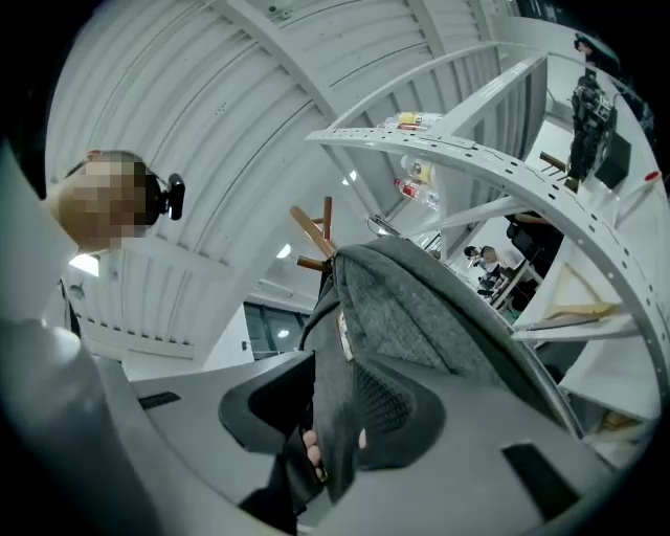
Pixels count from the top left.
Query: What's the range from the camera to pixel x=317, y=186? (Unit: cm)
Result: 144 centimetres
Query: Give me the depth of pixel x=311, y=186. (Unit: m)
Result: 1.41 metres
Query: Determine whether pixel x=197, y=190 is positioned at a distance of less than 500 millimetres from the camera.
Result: no
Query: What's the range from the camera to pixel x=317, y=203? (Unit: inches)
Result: 61 inches
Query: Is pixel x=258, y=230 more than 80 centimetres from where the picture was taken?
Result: yes
